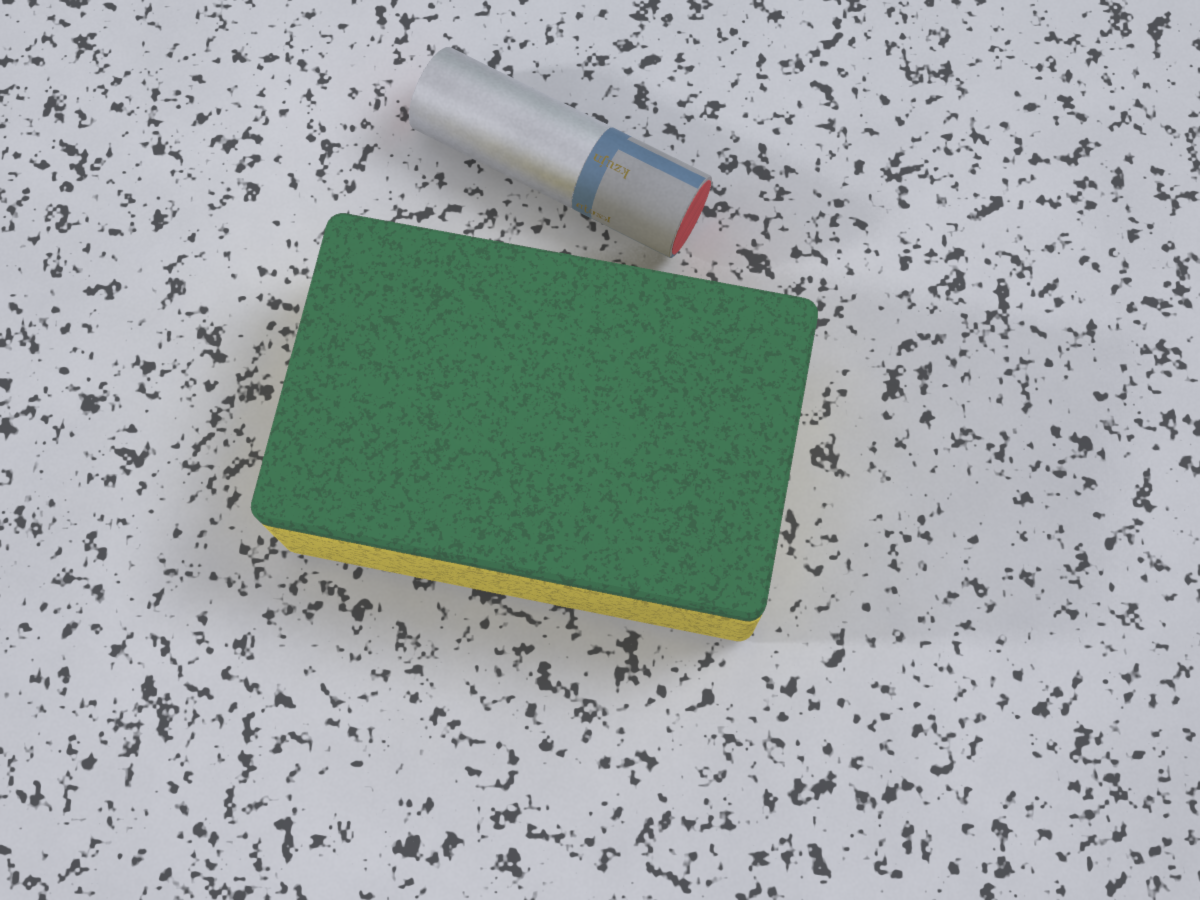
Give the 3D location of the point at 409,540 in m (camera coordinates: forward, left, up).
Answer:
(0.314, 0.039, -0.018)

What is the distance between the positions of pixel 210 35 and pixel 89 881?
0.202 meters

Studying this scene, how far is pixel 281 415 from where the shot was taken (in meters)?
0.322

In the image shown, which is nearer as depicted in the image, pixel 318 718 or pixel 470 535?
pixel 470 535

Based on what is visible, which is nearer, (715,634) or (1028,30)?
(715,634)

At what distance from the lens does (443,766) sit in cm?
33.6

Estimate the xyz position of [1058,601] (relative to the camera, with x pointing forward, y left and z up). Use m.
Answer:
(0.344, -0.102, -0.034)

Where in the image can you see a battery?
[559, 151]

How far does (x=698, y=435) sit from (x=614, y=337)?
0.027 meters

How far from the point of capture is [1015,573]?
34.5 centimetres

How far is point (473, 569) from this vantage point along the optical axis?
12.62 inches

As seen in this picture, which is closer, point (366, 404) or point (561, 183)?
point (366, 404)

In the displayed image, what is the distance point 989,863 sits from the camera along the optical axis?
0.329 m

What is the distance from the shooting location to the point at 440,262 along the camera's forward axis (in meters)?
0.330

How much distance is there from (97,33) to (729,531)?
8.09 inches

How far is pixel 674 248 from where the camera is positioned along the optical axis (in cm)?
35.6

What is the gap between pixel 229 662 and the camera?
1.125ft

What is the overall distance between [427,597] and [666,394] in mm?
73
